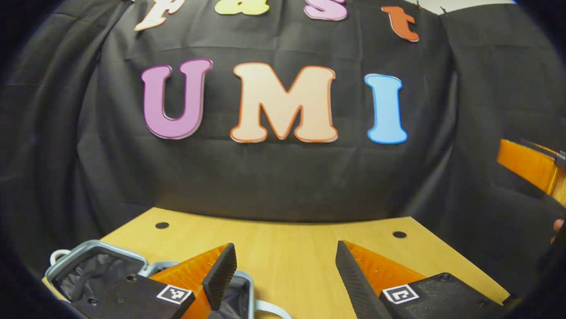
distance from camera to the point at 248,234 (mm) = 602
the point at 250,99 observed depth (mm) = 620
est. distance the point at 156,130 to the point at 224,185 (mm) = 352
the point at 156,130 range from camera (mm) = 633
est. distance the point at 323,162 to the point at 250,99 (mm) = 345
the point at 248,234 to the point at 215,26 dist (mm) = 871
